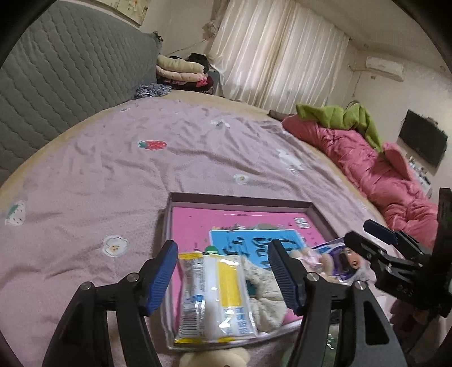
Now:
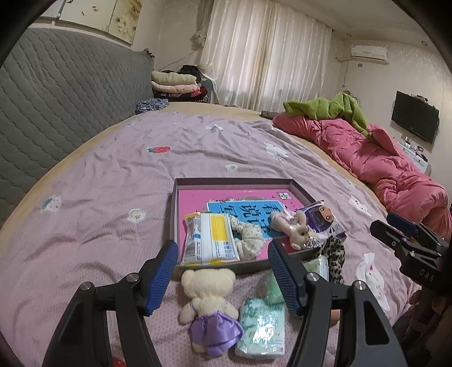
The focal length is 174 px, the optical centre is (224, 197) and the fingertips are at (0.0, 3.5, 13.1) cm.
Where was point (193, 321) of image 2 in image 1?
out of view
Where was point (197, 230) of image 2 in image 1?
[199, 288]
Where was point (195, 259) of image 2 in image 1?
[197, 335]
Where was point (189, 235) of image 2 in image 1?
[186, 290]
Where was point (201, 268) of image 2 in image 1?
[205, 350]
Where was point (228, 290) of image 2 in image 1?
out of view
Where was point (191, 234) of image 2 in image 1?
[189, 291]
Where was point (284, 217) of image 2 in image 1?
[308, 262]
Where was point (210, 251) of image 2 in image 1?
[218, 322]
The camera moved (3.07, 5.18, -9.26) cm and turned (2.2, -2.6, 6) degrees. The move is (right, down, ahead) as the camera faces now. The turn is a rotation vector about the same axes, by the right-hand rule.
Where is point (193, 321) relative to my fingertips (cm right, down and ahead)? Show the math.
Same point in image 1: out of view, so can't triangulate
Estimated depth ≈ 15.6 cm
Right of the camera ≈ -3.4 cm
Down from the camera ≈ 13.9 cm
Offset = (right, down, depth) - fingertips = (-3.4, 13.9, 15.6) - (0.0, 3.5, 13.1) = (-3.4, 10.4, 2.5) cm
Would the fingertips close on that exact spot? no
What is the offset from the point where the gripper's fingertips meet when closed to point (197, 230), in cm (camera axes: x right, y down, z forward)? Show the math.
Same point in image 1: (199, 288)
Lens distortion: too large to triangulate
Estimated depth ≈ 24.9 cm
Right of the camera = (x - centre x) * depth / focal length = (197 - 224) * 24.9 / 174 = -3.9 cm
Down from the camera = (y - centre y) * depth / focal length = (230 - 197) * 24.9 / 174 = 4.7 cm
Offset = (right, down, depth) - fingertips = (-3.9, 4.7, 24.9) - (0.0, 3.5, 13.1) = (-3.9, 1.2, 11.8) cm
Would the fingertips close on that exact spot? no
